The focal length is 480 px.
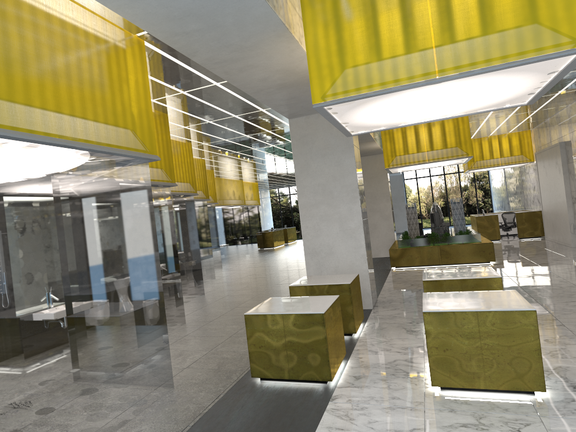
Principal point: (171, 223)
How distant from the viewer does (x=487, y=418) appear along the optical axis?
5737mm

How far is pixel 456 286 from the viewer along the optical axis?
29.7ft

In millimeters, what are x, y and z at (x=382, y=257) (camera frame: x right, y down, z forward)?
(11030, 1781, 25128)

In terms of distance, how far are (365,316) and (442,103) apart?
6101 mm

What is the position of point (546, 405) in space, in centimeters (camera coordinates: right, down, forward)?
(462, 225, 592)

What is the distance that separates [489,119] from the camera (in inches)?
822

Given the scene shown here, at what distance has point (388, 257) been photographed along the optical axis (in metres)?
24.8

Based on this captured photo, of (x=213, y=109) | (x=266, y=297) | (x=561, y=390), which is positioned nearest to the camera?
(x=561, y=390)

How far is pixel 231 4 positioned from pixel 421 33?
94.9 inches

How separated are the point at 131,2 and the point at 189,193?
12.4 meters

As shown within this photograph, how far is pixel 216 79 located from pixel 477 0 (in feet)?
18.8

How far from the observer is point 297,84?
993 cm

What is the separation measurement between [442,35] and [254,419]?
547 cm

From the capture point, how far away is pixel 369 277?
41.5ft

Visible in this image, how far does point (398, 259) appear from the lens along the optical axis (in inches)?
778

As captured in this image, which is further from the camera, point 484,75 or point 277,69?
point 277,69

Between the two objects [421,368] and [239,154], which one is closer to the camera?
[421,368]

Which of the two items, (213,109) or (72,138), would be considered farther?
(213,109)

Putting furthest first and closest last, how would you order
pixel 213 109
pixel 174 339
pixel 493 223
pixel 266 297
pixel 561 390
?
pixel 493 223 → pixel 266 297 → pixel 213 109 → pixel 174 339 → pixel 561 390

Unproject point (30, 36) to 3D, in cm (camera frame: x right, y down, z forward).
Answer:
(-167, -223, 571)

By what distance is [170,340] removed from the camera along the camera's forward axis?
38.2ft

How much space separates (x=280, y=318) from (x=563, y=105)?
63.6 ft

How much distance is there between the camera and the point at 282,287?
18204 mm
